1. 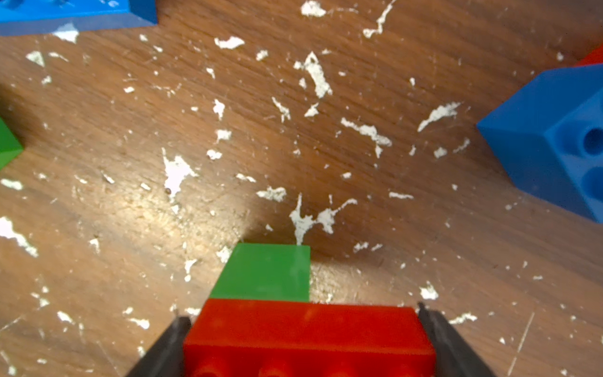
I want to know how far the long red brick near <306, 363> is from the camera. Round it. 0.08 m
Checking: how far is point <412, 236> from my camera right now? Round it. 0.14 m
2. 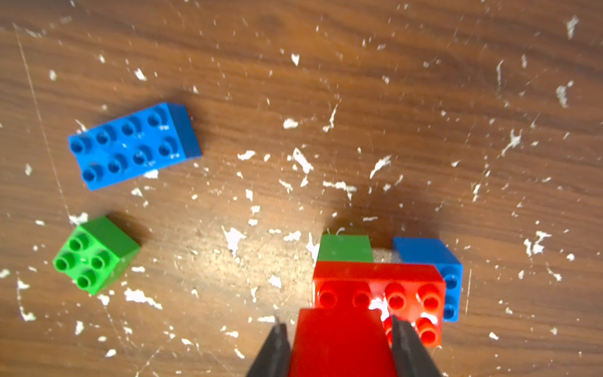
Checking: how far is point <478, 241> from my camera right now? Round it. 0.18 m
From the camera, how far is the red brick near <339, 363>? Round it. 0.08 m
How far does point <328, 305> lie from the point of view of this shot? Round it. 0.13 m
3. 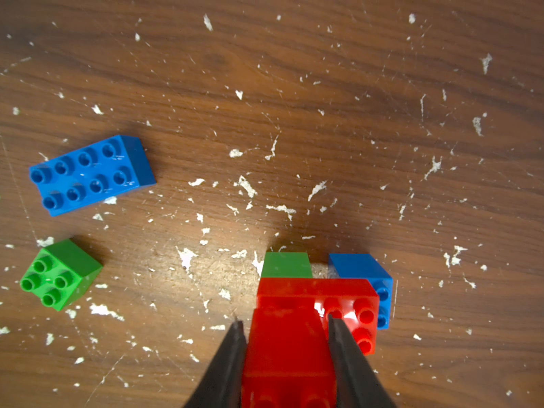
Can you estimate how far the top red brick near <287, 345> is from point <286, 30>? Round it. 0.17 m
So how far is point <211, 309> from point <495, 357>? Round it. 0.23 m
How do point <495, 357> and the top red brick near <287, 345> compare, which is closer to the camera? The top red brick near <287, 345>
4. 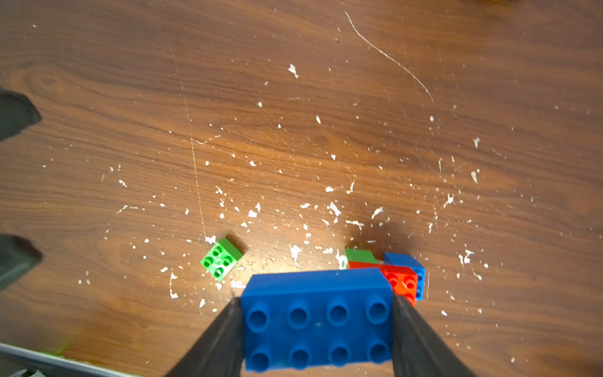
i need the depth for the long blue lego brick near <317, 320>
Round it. 0.09 m
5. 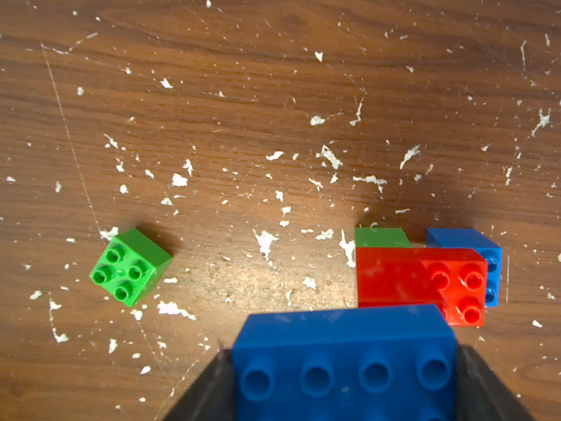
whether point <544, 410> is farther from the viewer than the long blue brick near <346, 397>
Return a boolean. True
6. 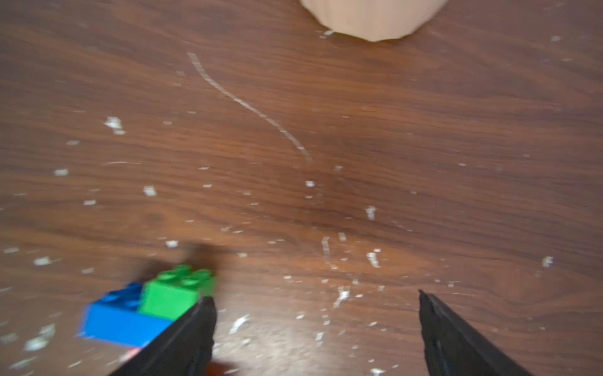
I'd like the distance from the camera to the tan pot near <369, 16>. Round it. 0.17 m
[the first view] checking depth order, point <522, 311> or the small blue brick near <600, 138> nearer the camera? The small blue brick near <600, 138>
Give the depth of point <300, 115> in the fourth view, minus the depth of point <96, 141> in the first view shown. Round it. 0.12 m
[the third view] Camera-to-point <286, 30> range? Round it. 0.15 m
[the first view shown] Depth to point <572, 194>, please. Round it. 0.10 m
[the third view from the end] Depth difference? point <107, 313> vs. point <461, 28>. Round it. 0.04 m
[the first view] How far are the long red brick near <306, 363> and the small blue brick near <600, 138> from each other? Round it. 0.09 m
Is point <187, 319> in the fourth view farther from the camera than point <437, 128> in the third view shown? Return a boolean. True
